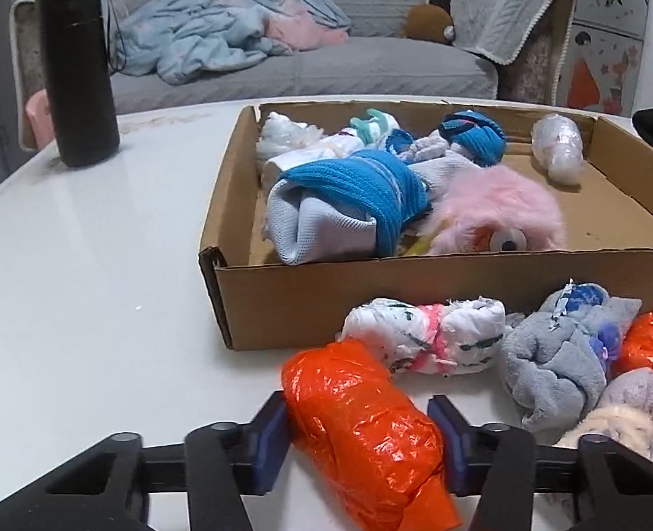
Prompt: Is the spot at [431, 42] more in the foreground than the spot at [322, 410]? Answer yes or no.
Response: no

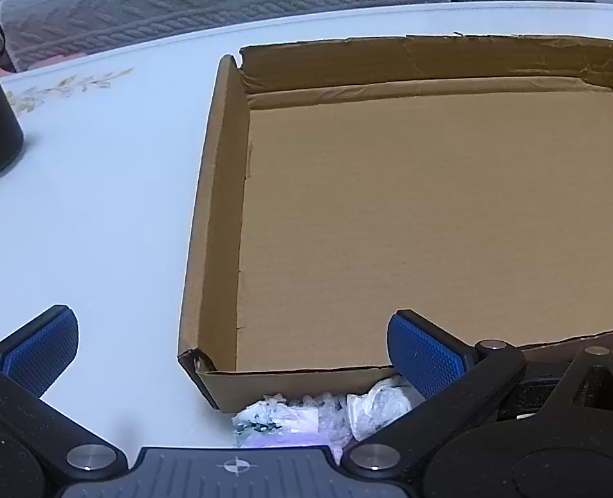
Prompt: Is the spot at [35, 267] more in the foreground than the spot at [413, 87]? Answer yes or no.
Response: yes

